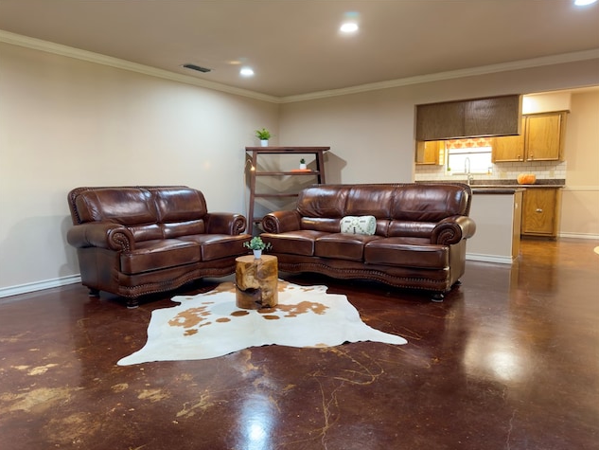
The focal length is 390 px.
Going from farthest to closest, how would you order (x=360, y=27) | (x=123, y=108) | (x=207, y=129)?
(x=207, y=129) > (x=123, y=108) > (x=360, y=27)

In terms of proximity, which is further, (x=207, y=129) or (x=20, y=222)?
(x=207, y=129)

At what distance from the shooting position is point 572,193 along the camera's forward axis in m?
7.07

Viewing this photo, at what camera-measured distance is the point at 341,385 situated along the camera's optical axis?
2.01 meters

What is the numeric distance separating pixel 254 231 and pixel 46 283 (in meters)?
3.07

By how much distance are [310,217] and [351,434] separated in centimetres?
350

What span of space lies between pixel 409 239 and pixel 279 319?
1.67m

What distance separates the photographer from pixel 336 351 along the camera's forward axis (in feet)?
7.94

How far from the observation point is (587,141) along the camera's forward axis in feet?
22.7

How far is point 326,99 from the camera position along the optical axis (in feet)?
20.7

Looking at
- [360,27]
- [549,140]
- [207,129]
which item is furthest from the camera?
[549,140]

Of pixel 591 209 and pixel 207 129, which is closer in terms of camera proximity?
pixel 207 129

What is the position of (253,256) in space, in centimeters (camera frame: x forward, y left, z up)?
(338, 41, -27)

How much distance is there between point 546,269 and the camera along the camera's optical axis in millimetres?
4625

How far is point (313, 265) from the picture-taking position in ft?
13.6

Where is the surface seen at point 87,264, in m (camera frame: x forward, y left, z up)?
(3.66, 2.01, -0.38)

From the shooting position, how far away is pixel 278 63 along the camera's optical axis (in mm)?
4751

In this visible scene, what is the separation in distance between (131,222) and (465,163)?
20.6ft

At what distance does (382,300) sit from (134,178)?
3.30 m

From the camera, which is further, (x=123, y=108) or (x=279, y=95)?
(x=279, y=95)

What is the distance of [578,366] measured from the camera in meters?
2.19

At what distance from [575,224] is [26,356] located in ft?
27.2

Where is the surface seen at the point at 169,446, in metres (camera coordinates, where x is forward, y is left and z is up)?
(1.54, 0.52, -0.89)
